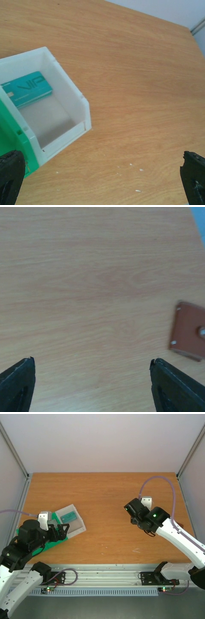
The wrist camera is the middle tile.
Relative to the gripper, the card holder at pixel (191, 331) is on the right.
